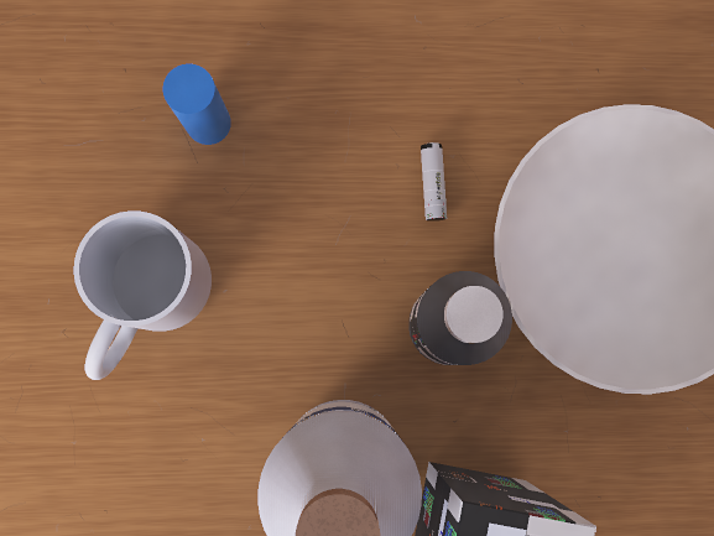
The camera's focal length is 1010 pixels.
Measure the straight-line distance from the cylinder at <197, 103> to the bottle at <340, 483>. (in inches)
Answer:
11.1 in
Measure the straight-line distance from the spot at pixel <78, 524> to the battery at <433, 182>. (in inches)
Answer:
12.3 in
Measure the straight-line distance from the mug at <137, 282> to the spot at pixel <111, 353>. (in inches)
Answer:
2.1 in
